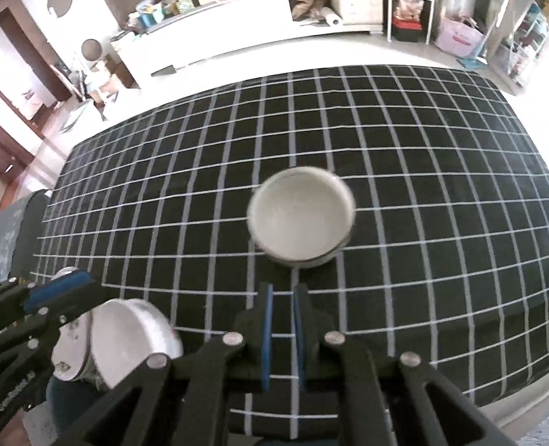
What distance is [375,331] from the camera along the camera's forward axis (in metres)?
0.224

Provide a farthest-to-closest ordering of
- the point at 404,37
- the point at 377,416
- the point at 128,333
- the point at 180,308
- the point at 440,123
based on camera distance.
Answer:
1. the point at 404,37
2. the point at 440,123
3. the point at 180,308
4. the point at 128,333
5. the point at 377,416

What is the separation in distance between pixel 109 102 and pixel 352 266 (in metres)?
1.889

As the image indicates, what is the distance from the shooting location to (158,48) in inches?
46.44

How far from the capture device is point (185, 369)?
6.8 cm

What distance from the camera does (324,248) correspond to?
8.66 inches

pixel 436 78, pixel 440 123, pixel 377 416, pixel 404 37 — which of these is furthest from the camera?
pixel 404 37

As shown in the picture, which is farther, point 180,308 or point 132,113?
point 132,113

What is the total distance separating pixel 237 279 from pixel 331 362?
0.721ft

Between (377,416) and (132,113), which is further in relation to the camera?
(132,113)

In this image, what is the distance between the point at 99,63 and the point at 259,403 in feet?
6.884

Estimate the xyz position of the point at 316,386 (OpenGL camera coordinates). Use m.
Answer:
(0.013, -0.052, -0.066)

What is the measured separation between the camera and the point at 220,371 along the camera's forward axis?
6.3 centimetres

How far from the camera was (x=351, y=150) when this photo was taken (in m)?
0.321

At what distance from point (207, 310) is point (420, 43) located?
1844mm

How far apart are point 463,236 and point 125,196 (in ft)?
1.708

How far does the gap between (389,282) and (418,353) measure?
0.088 m

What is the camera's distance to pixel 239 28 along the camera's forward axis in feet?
3.754

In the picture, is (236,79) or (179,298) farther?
(236,79)

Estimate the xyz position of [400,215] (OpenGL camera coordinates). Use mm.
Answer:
(150, 10, -269)

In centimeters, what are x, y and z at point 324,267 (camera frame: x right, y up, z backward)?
(5.5, -4.9, -26.5)

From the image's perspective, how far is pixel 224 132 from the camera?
38.6 centimetres

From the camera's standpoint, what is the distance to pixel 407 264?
0.802ft
